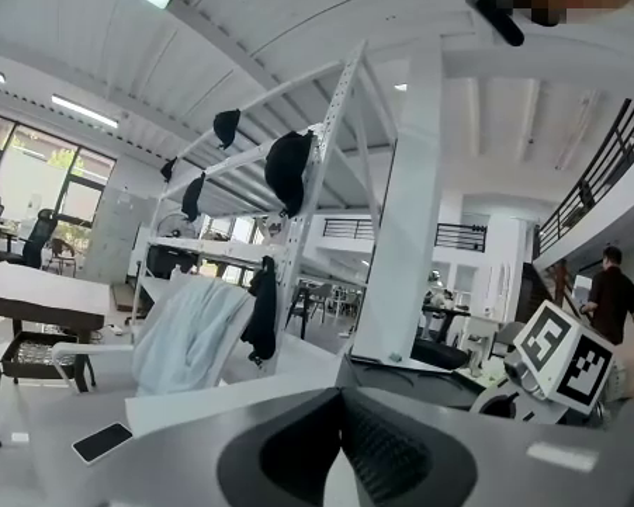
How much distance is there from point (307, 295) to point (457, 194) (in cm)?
576.7

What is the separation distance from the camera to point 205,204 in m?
1.834

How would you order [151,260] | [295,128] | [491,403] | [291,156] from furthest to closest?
[151,260]
[295,128]
[291,156]
[491,403]

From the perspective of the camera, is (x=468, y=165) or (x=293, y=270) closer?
(x=293, y=270)

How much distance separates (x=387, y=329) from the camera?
78.3 cm

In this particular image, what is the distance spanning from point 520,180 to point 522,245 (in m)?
4.077

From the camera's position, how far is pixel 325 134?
24.90 inches

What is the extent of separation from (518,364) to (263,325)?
0.498 m

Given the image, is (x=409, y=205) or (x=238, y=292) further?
(x=409, y=205)

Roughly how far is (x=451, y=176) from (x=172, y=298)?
6867 mm

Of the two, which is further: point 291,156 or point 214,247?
point 214,247

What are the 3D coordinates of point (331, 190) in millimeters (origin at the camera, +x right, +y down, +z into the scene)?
(70, -332, 1102)

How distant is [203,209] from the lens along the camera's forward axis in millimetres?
2083

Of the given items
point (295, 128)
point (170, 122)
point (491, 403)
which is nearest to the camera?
point (491, 403)

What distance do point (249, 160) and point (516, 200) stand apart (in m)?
6.823

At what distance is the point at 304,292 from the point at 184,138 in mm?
3205

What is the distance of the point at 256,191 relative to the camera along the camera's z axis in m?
1.336

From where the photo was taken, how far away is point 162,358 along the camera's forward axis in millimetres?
491

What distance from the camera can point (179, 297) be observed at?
629mm

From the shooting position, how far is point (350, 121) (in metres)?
1.107

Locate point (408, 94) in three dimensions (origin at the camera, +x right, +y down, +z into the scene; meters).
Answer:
(0.511, -0.968, 1.069)

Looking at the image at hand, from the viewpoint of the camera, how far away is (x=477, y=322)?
2037 mm

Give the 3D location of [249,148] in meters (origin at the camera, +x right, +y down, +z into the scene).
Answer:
(-0.526, -0.823, 1.580)
